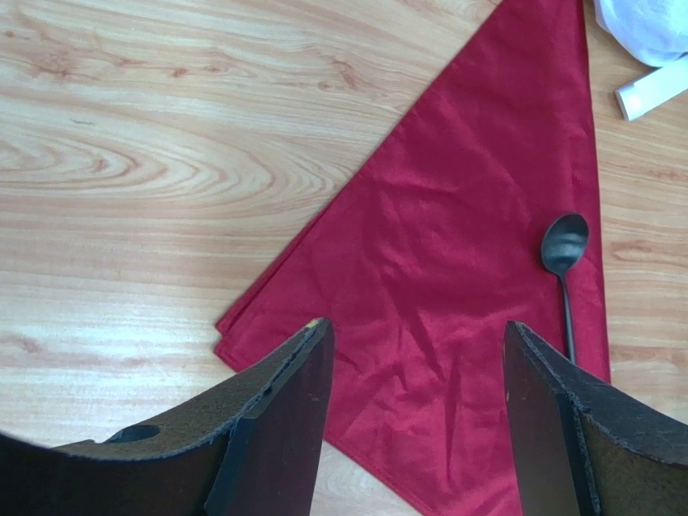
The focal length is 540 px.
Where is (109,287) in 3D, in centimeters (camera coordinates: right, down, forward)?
(-14.2, 1.8, 35.1)

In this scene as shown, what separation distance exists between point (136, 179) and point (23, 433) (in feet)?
0.533

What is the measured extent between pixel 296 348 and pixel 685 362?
0.503 m

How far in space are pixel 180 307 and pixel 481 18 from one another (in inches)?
12.86

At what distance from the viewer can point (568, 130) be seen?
0.452m

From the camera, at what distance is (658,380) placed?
0.468 metres

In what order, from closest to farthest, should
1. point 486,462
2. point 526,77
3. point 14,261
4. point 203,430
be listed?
point 203,430
point 14,261
point 486,462
point 526,77

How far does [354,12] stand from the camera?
404 millimetres

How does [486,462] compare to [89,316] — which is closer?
[89,316]

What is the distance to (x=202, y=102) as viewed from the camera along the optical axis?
14.65 inches

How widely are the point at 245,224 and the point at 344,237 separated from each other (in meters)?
0.069

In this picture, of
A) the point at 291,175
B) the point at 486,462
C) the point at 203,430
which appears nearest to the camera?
the point at 203,430

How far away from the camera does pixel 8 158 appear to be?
0.341 m

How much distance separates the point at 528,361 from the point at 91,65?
343 mm

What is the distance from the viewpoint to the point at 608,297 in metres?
0.456

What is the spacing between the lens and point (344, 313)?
388 millimetres

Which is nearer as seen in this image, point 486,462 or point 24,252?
point 24,252

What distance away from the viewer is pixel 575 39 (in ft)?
1.504

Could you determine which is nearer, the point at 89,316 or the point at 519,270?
the point at 89,316

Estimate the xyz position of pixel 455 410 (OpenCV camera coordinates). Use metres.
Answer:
(0.088, 0.120, 0.409)

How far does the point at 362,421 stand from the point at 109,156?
0.796ft

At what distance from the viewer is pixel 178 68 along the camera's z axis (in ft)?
1.211

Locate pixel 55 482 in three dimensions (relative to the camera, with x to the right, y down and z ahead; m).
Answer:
(-0.022, 0.018, 0.045)
